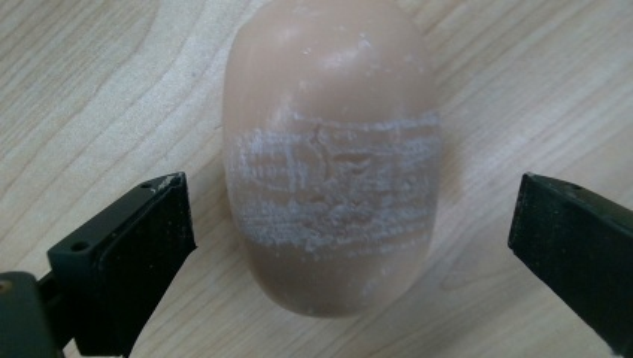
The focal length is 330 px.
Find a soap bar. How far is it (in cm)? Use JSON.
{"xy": [330, 123], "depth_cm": 6.5}
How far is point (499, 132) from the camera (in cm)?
10.3
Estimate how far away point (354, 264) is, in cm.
7.5
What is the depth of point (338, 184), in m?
0.068
